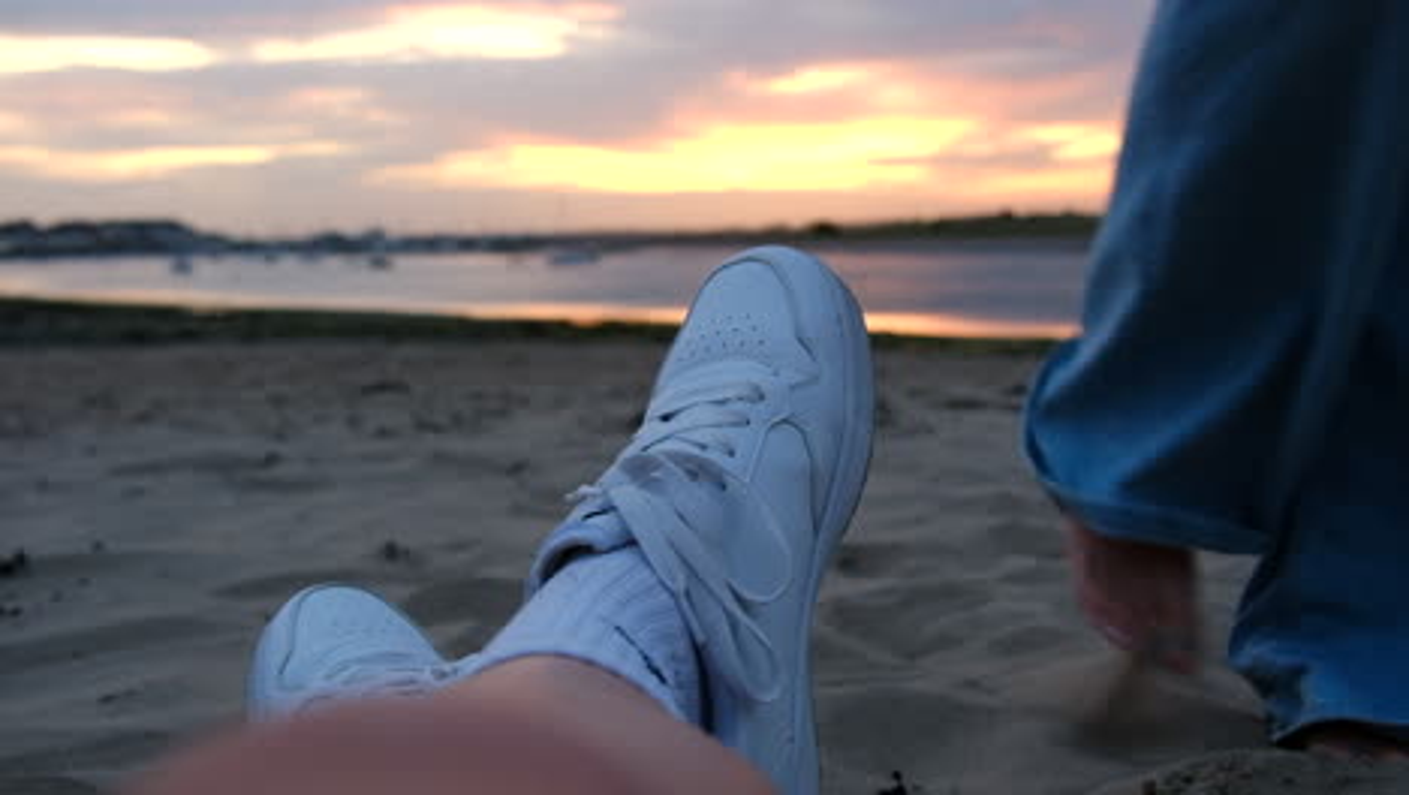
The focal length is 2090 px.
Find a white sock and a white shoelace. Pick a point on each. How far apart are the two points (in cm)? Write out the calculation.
White sock: at (609, 627), depth ≈ 96.1 cm
White shoelace: at (706, 522), depth ≈ 106.9 cm
Difference across the image ≈ 6.1 cm
Depth difference = 106.9 − 96.1 = 10.8 cm
Straight-line distance = √(difference across the image² + depth difference²) = √(6.1² + 10.8²) = 12.4 cm
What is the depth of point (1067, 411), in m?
1.17
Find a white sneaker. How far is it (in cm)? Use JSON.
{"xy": [338, 654], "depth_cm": 107.0}
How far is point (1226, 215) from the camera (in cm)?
108.7
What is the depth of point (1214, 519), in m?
1.13
